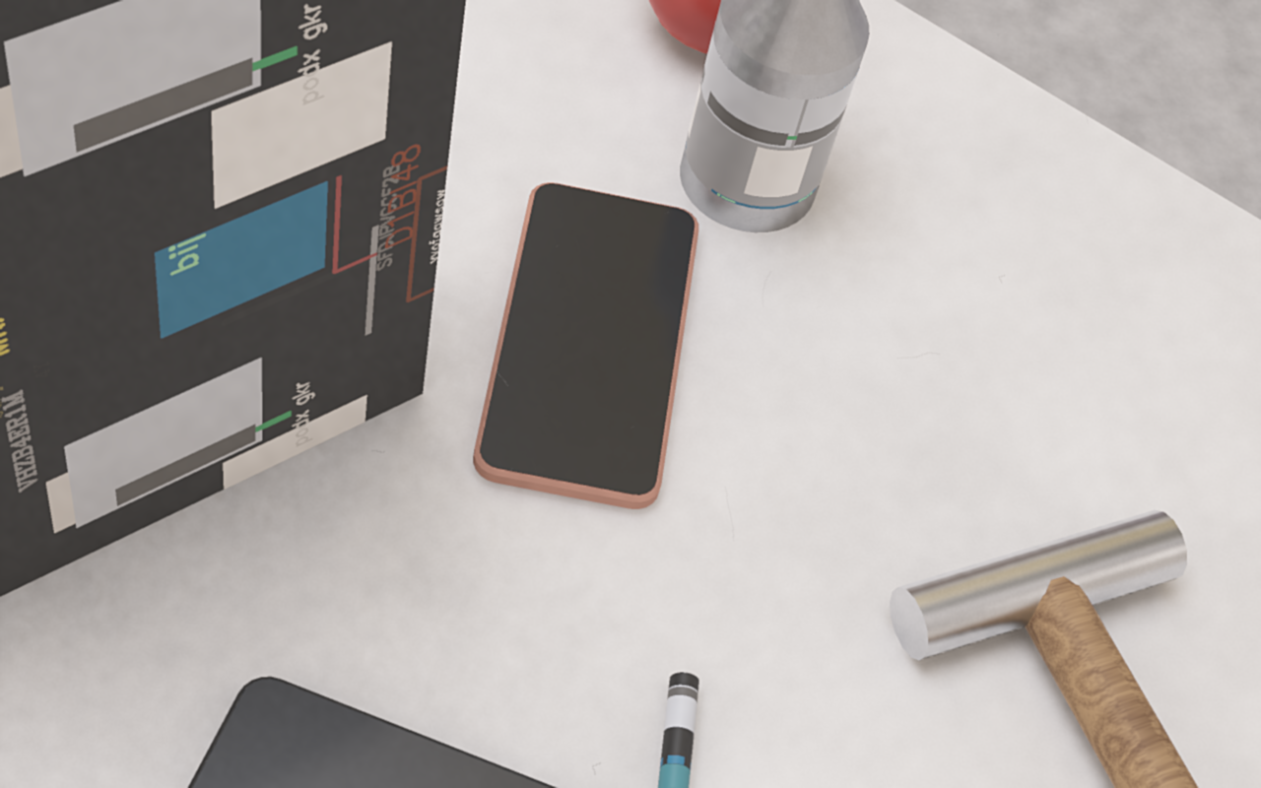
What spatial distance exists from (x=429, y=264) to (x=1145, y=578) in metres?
0.284

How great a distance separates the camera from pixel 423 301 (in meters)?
0.699

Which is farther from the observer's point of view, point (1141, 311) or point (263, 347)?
point (1141, 311)

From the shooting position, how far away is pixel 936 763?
2.272 ft

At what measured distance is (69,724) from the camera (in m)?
0.654

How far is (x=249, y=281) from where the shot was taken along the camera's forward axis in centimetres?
62.6

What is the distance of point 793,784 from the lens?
0.680 metres

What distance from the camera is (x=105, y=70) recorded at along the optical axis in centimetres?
51.6

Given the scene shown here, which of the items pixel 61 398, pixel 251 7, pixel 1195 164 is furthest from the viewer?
pixel 1195 164

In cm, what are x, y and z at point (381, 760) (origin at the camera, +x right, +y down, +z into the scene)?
(-8.2, 12.0, 65.4)

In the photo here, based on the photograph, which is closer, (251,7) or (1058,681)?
(251,7)

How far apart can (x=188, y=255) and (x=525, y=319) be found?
194 millimetres

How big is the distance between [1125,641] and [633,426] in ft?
0.648

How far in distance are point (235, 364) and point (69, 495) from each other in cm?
6.9

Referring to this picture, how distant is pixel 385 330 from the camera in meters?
0.698

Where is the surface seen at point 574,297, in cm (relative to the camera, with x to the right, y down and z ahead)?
(-2.2, -3.7, 77.7)

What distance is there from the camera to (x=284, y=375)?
68.0cm
